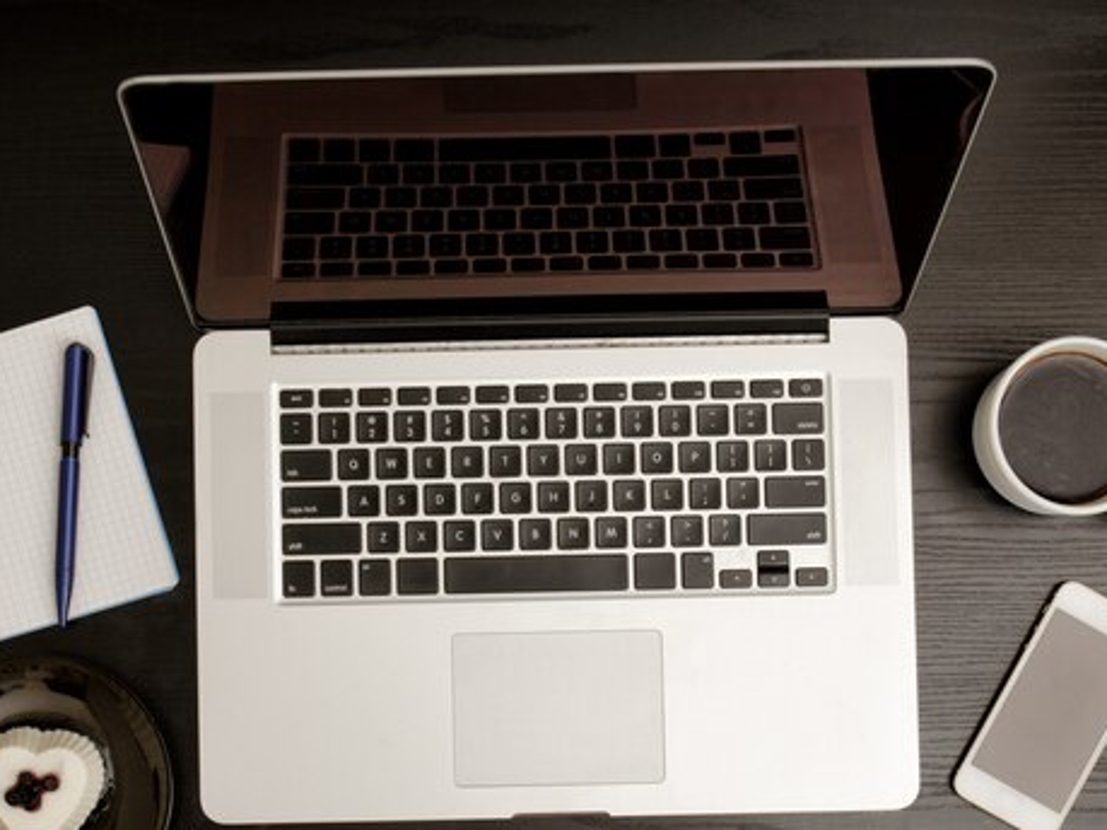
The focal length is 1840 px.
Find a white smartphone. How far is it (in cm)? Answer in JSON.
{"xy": [1057, 710], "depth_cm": 92.1}
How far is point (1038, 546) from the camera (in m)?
0.934
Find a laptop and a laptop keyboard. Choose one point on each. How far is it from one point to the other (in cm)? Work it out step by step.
Laptop: at (553, 430), depth ≈ 92.2 cm
Laptop keyboard: at (555, 491), depth ≈ 91.8 cm
Difference in the image plane ≈ 3.0 cm
Depth difference = 92.2 - 91.8 = 0.4 cm
Total distance = sqrt(difference in the image plane^2 + depth difference^2) = sqrt(3.0^2 + 0.4^2) = 3.0 cm
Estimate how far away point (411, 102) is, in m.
0.844
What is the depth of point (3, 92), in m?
0.951
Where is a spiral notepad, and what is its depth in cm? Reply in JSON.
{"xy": [20, 476], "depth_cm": 93.6}
